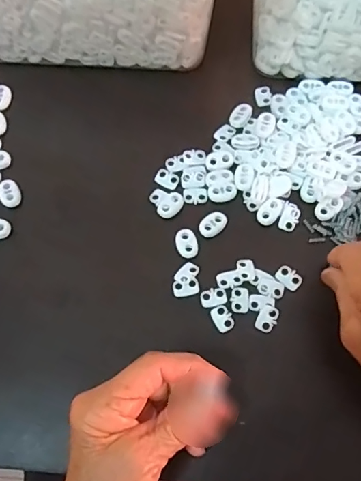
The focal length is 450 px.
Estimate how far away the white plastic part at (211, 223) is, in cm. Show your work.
Edge pixels: (200, 234), (225, 215)
Actual span ≈ 2.4 cm
Apparent span = √((225 − 200)² + (234 − 215)²) = 31 px
Distance = focal length × actual span ÷ apparent span = 450 × 2.4 ÷ 31 = 34.8 cm
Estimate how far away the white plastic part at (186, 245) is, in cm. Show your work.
Edge pixels: (187, 228), (187, 259)
Actual span ≈ 2.3 cm
Apparent span = 259 − 228 = 31 px
Distance = focal length × actual span ÷ apparent span = 450 × 2.3 ÷ 31 = 33.4 cm
